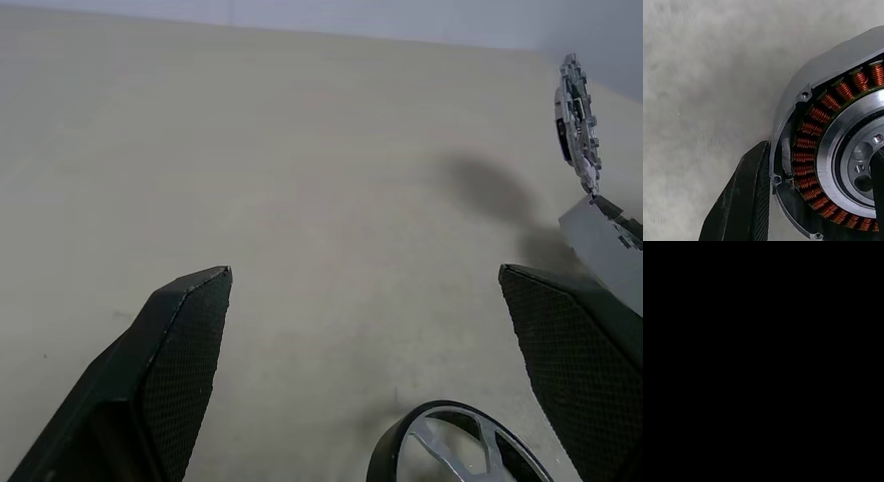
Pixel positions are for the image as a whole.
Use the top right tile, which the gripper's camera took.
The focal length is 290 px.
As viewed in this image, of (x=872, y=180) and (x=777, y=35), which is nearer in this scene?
(x=872, y=180)

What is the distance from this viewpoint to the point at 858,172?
0.316 feet

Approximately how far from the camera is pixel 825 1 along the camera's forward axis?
0.116 m

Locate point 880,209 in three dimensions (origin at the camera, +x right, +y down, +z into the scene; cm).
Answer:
(3.4, 2.6, 8.3)

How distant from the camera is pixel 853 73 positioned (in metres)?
0.083

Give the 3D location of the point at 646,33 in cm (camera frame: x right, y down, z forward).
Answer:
(-4.1, -3.1, 10.3)

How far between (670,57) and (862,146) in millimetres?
75

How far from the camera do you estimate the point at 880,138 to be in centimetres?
9.1

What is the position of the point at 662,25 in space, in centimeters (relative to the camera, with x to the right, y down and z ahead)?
(-3.5, -3.4, 10.3)

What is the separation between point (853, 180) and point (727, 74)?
6.2 cm

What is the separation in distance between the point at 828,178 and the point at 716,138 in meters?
0.051

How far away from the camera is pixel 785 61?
119 mm

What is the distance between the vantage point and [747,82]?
0.118 meters

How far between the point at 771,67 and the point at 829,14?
34mm

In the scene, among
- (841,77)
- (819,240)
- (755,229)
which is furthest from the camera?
(819,240)

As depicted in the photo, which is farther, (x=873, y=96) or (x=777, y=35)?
(x=777, y=35)

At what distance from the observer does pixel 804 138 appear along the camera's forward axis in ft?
0.309

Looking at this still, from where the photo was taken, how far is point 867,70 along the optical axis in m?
0.083

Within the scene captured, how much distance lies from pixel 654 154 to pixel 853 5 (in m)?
0.104

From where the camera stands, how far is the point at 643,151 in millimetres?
118

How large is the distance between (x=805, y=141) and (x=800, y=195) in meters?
0.025

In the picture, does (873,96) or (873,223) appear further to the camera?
(873,223)

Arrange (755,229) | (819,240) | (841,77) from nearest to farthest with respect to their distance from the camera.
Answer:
(755,229) < (841,77) < (819,240)
